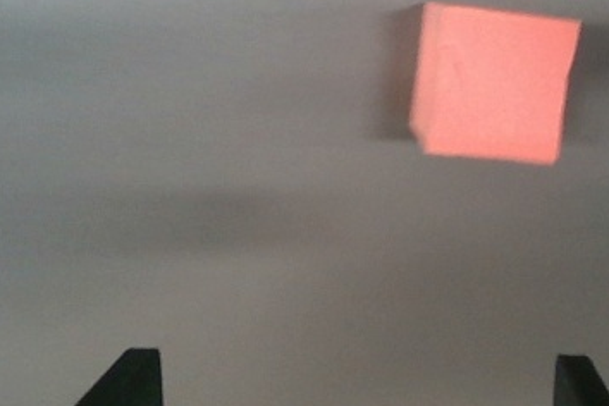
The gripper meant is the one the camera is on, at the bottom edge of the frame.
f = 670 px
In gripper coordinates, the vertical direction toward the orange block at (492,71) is up.
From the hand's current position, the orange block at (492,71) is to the right.
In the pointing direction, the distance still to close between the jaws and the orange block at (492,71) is 118 mm.
